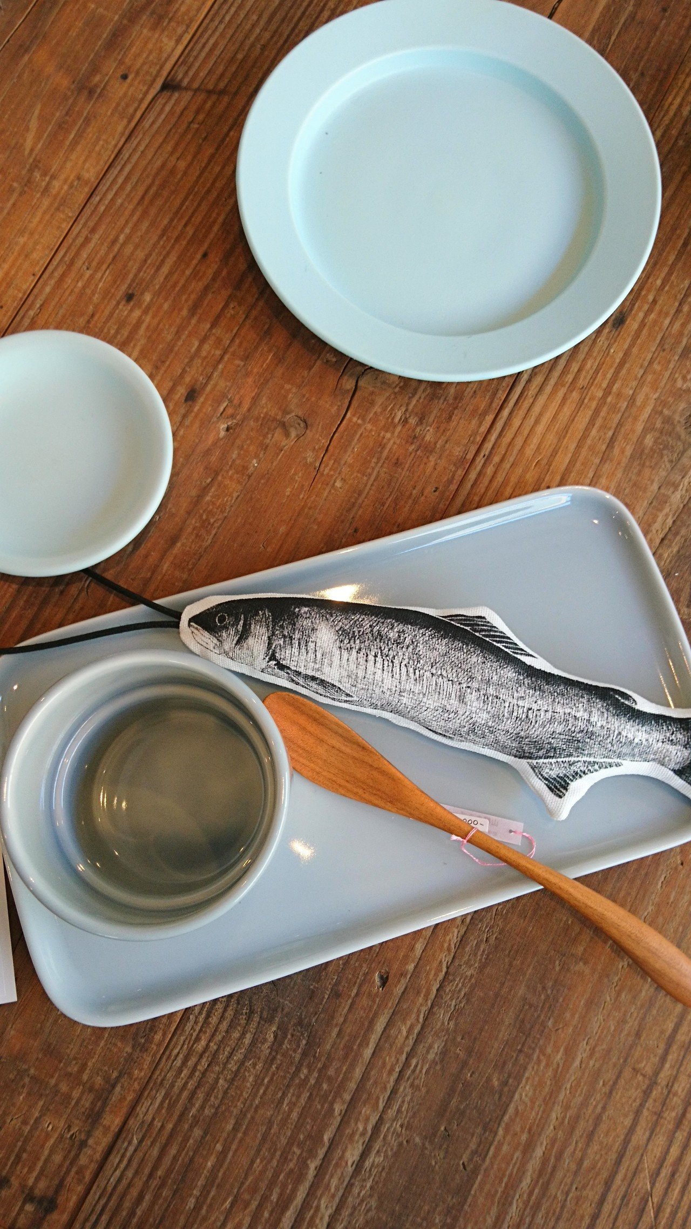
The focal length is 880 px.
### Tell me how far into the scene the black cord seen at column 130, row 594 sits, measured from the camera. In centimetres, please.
About 40.3 centimetres from the camera.

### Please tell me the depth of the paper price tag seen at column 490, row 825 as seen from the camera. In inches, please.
Approximately 15.6 inches.

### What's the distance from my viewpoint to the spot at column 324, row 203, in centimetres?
42.5 centimetres from the camera.

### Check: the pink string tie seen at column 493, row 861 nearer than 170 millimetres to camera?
no

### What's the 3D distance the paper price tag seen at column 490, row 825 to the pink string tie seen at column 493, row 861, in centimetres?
That's roughly 1.6 centimetres.

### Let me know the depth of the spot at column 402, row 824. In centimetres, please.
The spot at column 402, row 824 sits about 39.4 centimetres away.

